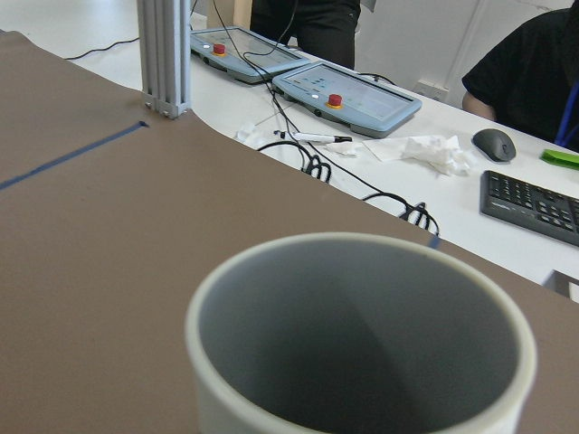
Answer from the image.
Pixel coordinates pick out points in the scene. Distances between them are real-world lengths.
> For the log: distance between the point at (65, 40) and the point at (274, 174)? Answer in a sentence.
The estimated distance from the point at (274, 174) to the point at (65, 40) is 0.822m.
> I need the actual distance from the point at (5, 267) to the point at (27, 154), not the on-screen one. Answer in a sentence.
Taking depth into account, the point at (5, 267) and the point at (27, 154) are 0.180m apart.
> Can you estimate how far the point at (270, 104) is from the point at (77, 70)? Answer in a sentence.
The distance of the point at (77, 70) from the point at (270, 104) is about 0.384m.
> The point at (65, 40) is less than 0.47m from camera, true? Write 1 for yes and 0 for no.
0
> ok so the point at (27, 154) and the point at (23, 380), which one is further away from the camera in this shot
Answer in a sentence.
Of the point at (27, 154) and the point at (23, 380), the camera is farther from the point at (27, 154).
> Say the depth of the point at (77, 70). Answer in a sentence.
Relative to the camera, the point at (77, 70) sits at a depth of 0.660m.
> What's the distance from my viewpoint to the point at (274, 174)? Answer in a sentence.
By my estimate, the point at (274, 174) is 0.528m from the camera.
> Which is further into the scene, the point at (270, 104) or the point at (5, 267)? Answer in a sentence.
Seen from the camera, of the point at (270, 104) and the point at (5, 267) the further one is the point at (270, 104).
